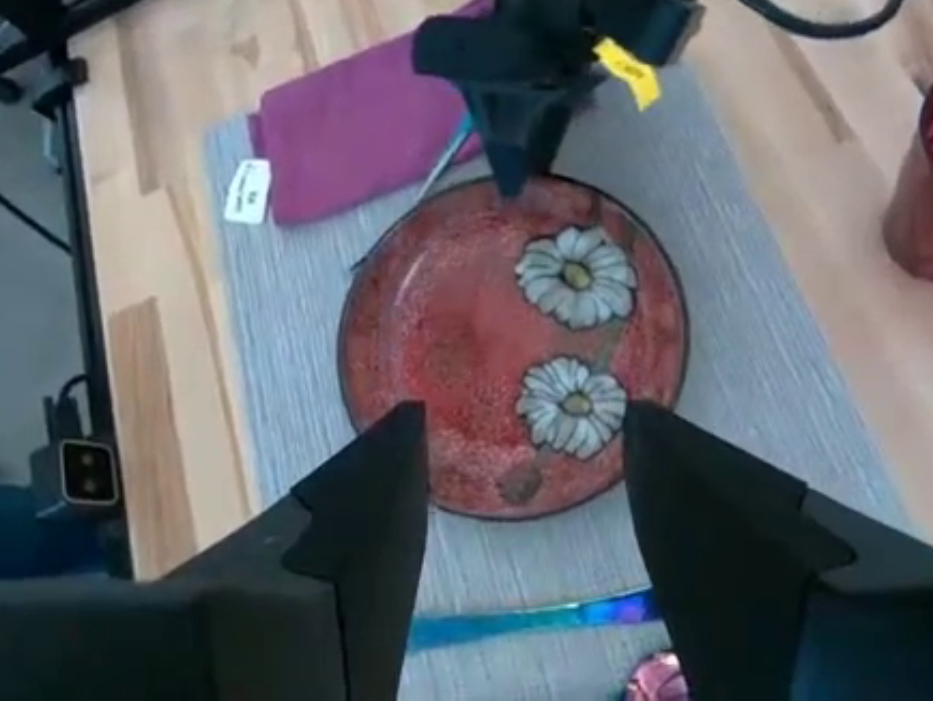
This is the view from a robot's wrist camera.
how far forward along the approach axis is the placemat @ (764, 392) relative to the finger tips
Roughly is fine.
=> Roughly 0.26 meters.
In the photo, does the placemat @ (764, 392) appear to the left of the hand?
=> No.
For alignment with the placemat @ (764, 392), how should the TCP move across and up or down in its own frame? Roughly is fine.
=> 0.16 meters to the right, 0.12 meters down.
